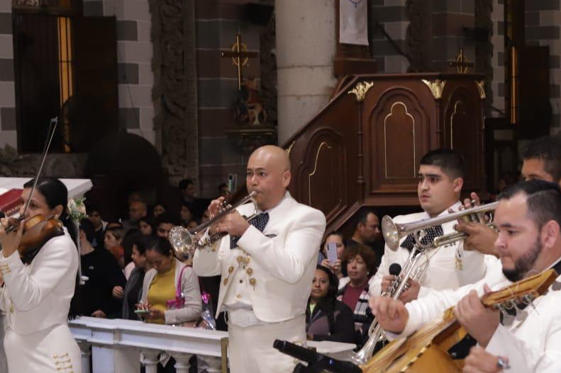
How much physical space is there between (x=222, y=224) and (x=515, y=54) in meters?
18.3

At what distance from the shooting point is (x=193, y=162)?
55.0 feet

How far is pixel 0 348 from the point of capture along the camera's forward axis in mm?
8468

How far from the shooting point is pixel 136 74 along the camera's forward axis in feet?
53.9

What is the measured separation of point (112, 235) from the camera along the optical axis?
11.5 metres

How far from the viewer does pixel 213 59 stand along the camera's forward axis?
16765 mm

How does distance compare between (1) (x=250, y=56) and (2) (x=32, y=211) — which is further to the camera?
(1) (x=250, y=56)

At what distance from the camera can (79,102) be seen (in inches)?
631

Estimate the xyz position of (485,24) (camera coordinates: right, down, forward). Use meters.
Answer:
(3.42, -2.71, 20.94)

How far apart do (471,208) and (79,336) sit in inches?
172

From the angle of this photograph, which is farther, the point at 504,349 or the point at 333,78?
the point at 333,78

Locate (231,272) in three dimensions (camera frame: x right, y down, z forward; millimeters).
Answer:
(-242, 430, 6292)

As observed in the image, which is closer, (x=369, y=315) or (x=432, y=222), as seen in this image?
(x=432, y=222)

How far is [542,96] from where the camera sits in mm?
23123

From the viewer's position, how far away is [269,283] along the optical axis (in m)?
6.14

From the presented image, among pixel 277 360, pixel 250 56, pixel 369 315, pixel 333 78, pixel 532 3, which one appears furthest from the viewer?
pixel 532 3

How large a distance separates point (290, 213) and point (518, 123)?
17.4 metres

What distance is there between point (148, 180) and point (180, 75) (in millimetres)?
1705

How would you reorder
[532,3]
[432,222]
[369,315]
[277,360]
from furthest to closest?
[532,3], [369,315], [277,360], [432,222]

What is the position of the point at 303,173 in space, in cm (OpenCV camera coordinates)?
(22, -12, 1185)

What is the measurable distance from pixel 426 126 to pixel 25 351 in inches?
265

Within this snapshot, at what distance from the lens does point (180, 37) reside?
16762 mm

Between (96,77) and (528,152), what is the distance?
11.3 meters
